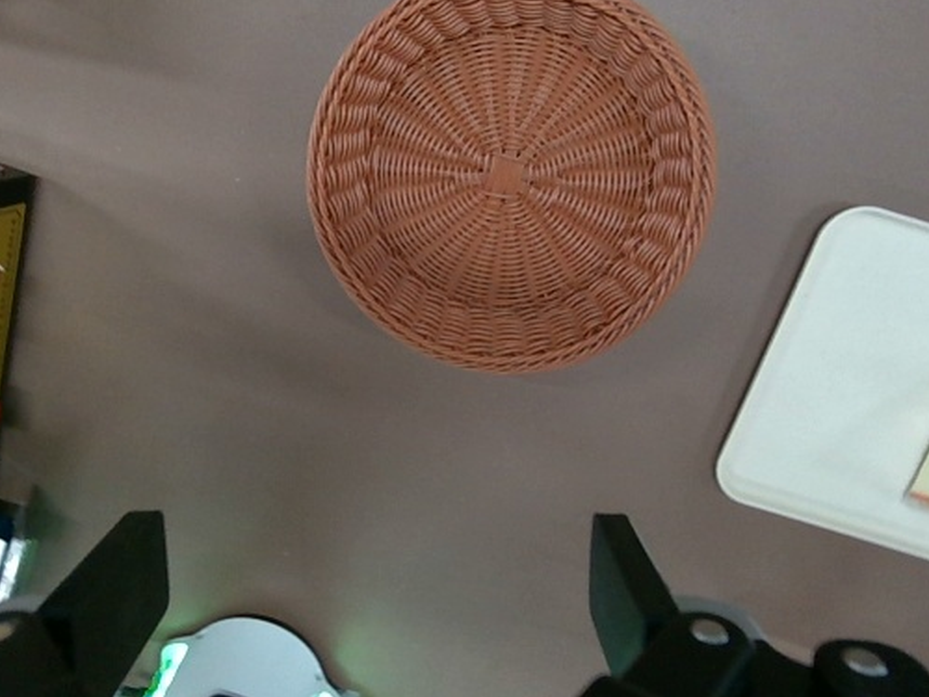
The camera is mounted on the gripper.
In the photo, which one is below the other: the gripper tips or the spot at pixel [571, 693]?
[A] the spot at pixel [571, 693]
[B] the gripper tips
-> A
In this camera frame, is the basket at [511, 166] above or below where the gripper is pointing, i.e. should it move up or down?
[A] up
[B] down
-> A
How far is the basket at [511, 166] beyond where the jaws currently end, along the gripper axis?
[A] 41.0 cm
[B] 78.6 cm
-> A
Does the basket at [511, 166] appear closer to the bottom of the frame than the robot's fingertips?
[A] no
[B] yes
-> A
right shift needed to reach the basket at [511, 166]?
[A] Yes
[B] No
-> A
